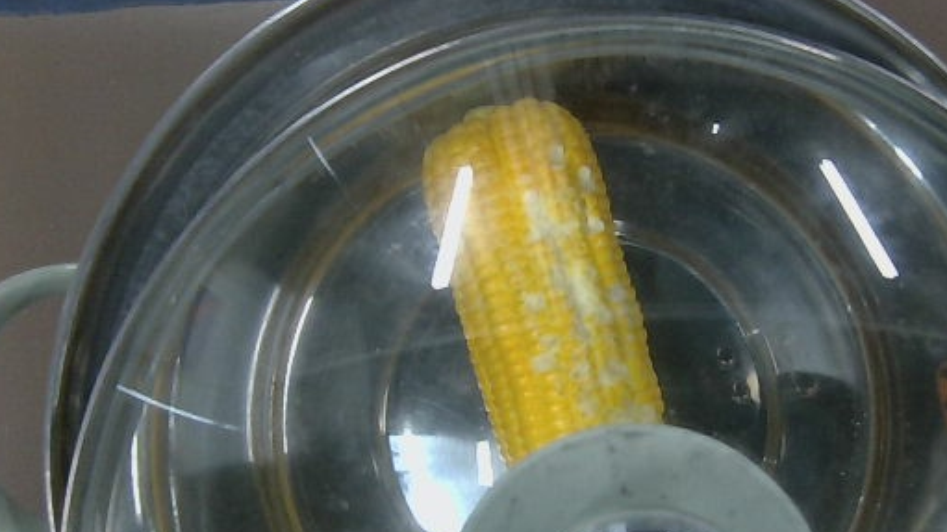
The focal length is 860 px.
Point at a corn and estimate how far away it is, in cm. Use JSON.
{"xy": [529, 256], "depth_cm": 22.2}
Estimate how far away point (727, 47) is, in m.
0.19
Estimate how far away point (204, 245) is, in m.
0.20
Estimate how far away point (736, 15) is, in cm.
19.5
